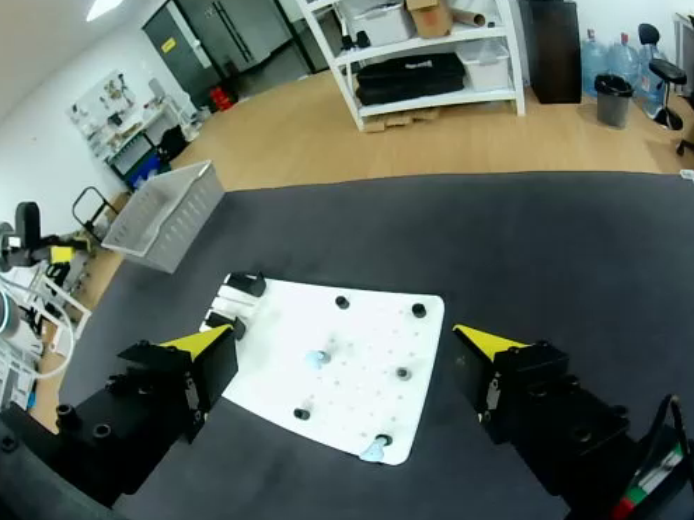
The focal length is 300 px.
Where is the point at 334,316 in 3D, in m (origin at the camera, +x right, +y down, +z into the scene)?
(-0.013, 0.059, 0.307)

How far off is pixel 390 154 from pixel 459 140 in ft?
1.402

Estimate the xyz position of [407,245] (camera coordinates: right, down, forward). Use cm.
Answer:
(6.7, -1.5, 32.7)

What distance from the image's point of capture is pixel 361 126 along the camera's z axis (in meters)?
1.981

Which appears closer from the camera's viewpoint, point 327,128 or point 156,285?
point 156,285

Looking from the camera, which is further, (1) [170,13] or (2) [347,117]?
(1) [170,13]

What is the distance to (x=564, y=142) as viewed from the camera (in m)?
1.210

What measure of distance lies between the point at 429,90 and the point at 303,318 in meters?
1.855

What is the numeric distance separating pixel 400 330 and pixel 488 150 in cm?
149.2

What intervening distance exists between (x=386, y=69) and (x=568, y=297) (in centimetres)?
200.9

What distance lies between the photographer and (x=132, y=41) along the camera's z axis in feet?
9.004

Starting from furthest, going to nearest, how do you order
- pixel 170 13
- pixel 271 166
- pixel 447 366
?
pixel 170 13, pixel 271 166, pixel 447 366

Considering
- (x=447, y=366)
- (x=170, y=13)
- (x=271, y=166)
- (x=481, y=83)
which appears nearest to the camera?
(x=447, y=366)

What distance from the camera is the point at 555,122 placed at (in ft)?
4.282

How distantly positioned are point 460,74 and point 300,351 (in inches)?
74.23

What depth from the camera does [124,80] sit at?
113.68 inches

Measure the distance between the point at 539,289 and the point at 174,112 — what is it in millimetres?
5058

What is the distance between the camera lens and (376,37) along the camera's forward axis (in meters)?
1.360

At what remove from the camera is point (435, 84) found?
159.8cm

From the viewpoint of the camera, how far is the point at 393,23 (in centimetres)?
123.8

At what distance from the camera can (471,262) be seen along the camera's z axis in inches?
11.09

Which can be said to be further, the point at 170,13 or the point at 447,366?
the point at 170,13

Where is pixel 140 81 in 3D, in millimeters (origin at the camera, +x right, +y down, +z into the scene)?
(-3250, -2629, 3141)
